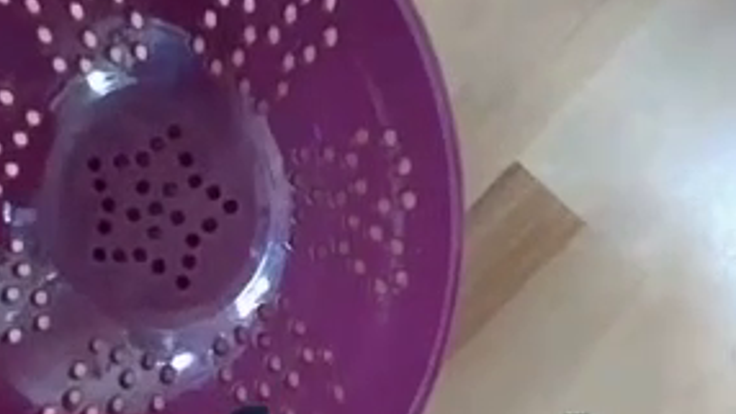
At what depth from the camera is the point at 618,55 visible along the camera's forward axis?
0.189 metres

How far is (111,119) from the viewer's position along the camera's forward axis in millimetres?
196

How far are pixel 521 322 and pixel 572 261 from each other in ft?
0.060

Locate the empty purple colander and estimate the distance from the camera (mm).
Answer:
[52,217], 197 mm

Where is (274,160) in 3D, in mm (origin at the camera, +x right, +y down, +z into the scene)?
(-22, -10, 191)

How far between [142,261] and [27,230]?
2.8 centimetres

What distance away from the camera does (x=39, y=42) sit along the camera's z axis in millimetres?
186

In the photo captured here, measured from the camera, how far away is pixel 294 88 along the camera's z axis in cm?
17.7

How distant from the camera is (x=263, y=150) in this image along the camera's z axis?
0.629 ft

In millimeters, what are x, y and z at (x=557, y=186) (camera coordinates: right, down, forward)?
(42, -4, 192)

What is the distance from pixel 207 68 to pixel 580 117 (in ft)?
0.276

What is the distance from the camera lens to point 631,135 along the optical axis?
18.9cm

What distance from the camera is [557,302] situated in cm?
19.3

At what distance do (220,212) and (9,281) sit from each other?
0.172ft

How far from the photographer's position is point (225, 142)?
0.635 ft
